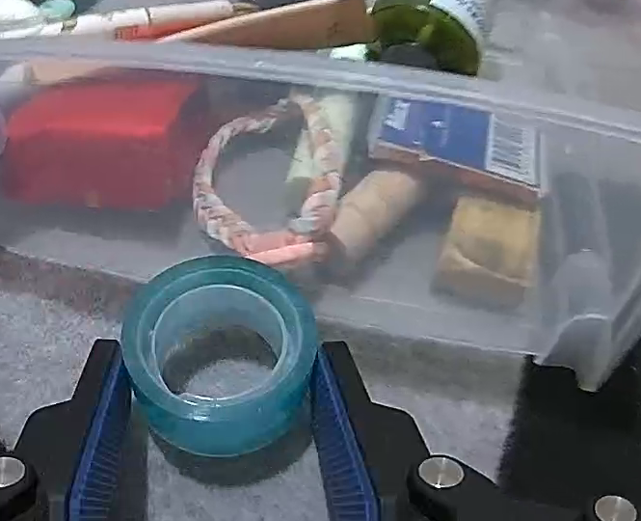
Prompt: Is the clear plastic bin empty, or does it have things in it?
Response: The clear plastic bin has several things in it.

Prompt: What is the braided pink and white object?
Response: It is a braided ring, like a rope toy or a bracelet.

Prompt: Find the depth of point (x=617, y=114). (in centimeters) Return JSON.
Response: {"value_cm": 8.6}

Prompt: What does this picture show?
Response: A gripper with black and blue fingers is around a teal roll of tape on a grey surface, in front of a clear plastic bin of assorted items.

